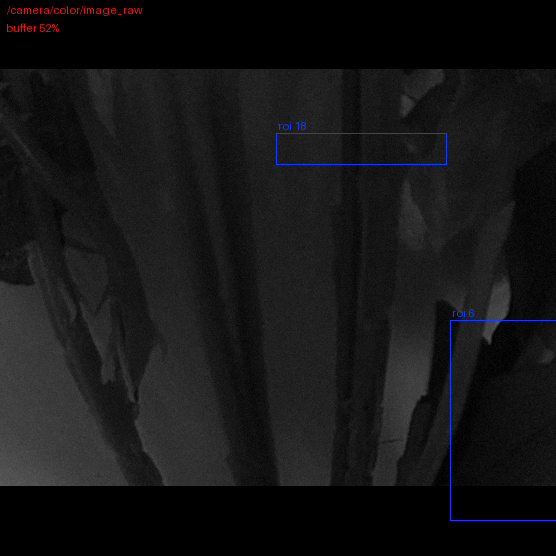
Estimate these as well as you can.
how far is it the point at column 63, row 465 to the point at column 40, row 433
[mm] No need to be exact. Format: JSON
{"result_mm": 8}
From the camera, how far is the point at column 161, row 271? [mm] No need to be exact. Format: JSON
{"result_mm": 88}
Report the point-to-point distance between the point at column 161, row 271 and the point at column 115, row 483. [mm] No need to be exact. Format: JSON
{"result_mm": 47}
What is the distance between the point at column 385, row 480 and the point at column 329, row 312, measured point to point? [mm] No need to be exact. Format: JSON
{"result_mm": 36}
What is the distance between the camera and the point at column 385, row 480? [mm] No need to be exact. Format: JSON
{"result_mm": 90}
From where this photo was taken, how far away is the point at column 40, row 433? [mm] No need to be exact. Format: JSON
{"result_mm": 95}
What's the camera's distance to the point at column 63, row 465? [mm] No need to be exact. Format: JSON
{"result_mm": 95}
